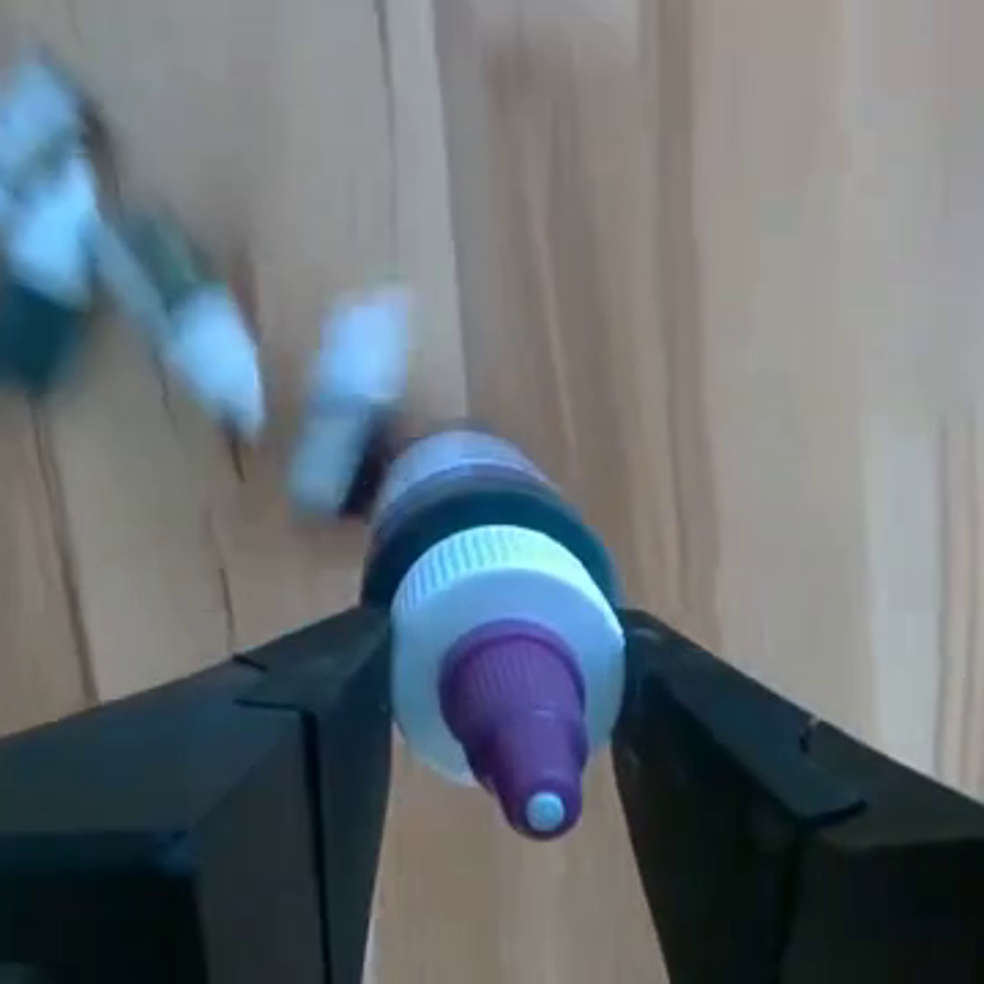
(1) The bottle near (179, 304) — real length? No need to be exact.
Solution: Maybe 5 centimeters.
(2) Grasp planning: width of the bottle near (179, 304)? No need to be exact.
Solution: Close to 2 centimeters.
